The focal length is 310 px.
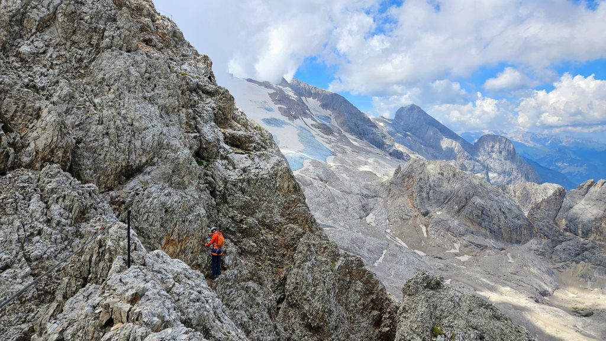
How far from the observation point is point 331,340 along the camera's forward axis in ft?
58.5

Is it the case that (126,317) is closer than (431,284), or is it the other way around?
(126,317)

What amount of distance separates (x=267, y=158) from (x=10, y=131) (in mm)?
13510

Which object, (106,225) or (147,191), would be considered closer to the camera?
(106,225)

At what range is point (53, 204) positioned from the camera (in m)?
12.4

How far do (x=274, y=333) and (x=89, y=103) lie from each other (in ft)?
50.1

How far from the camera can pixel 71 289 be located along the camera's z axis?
404 inches

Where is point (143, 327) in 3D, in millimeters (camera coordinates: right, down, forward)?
(-4087, 4011, 8047)

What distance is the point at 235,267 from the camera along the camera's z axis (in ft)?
55.8

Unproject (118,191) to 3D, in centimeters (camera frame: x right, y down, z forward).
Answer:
(-906, 103, 1544)

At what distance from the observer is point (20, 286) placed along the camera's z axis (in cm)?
1017

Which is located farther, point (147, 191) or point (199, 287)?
point (147, 191)

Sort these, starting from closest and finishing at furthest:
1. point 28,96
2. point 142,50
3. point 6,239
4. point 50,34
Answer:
1. point 6,239
2. point 28,96
3. point 50,34
4. point 142,50

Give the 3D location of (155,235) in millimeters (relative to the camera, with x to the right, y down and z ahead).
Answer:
(-7222, 3212, 15422)

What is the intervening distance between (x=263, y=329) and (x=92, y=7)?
2071 cm

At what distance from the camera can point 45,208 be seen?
12.2m

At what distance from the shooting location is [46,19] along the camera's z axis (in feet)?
54.1

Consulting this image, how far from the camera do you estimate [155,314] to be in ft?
27.5

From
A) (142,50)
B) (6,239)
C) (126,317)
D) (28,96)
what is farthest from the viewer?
(142,50)

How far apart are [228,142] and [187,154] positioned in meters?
4.85

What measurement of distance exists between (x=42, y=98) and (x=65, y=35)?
16.2 ft

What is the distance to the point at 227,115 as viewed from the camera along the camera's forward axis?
24172 mm

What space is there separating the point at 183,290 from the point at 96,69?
14.0 metres
